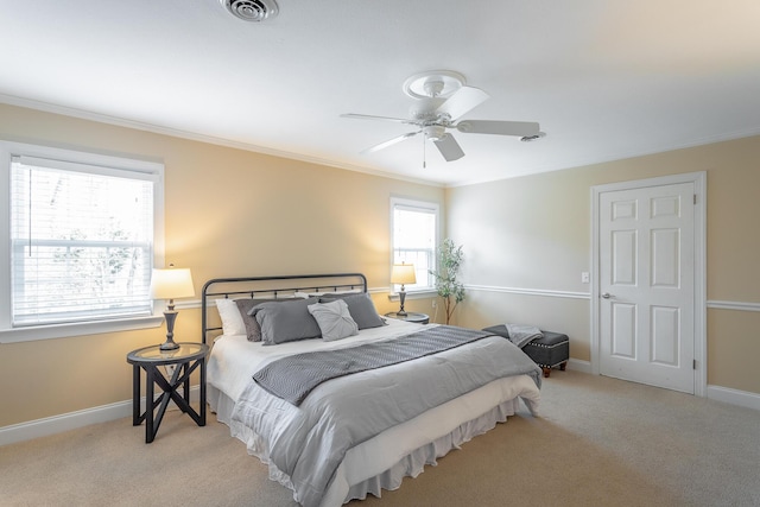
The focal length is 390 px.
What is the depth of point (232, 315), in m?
3.67
